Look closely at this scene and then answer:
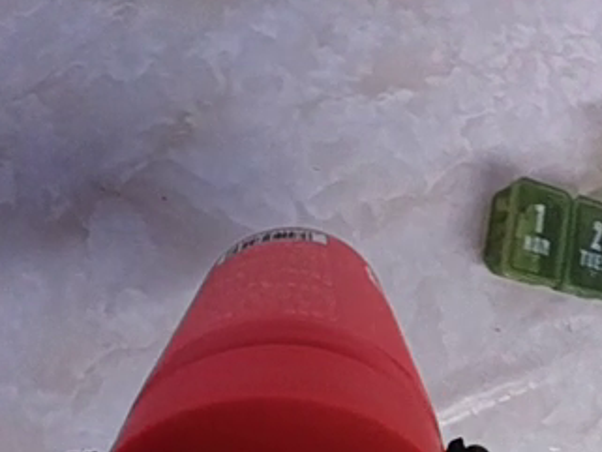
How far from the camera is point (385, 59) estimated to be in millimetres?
277

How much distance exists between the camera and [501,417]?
0.263 m

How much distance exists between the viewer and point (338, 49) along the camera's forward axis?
273mm

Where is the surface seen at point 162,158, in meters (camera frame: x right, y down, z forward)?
(-0.053, -0.025, 0.249)

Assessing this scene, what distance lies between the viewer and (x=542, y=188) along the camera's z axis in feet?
0.844

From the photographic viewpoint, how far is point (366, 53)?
276mm

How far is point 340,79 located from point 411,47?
0.125 feet

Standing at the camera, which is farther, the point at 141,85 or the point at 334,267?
the point at 141,85

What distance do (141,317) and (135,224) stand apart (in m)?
0.035

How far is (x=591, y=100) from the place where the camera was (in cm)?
30.0

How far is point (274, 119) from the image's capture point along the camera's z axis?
261mm

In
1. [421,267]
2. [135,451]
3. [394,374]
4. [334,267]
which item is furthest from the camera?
[421,267]

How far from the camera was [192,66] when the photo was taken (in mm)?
257

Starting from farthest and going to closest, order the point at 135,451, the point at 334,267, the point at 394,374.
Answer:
the point at 334,267
the point at 394,374
the point at 135,451

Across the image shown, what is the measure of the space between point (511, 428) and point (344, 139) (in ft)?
0.460

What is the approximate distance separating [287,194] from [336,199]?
2.0 centimetres

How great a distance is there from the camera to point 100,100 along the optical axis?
24.7 cm

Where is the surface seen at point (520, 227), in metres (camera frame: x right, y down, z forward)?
(0.086, 0.002, 0.251)

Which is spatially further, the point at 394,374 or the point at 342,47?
the point at 342,47

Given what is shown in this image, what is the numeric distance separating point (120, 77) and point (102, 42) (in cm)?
1.8

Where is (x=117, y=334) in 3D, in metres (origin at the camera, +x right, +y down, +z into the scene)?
(-0.067, 0.041, 0.235)

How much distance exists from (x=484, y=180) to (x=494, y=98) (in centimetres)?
3.9

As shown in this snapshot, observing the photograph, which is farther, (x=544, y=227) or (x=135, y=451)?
(x=544, y=227)
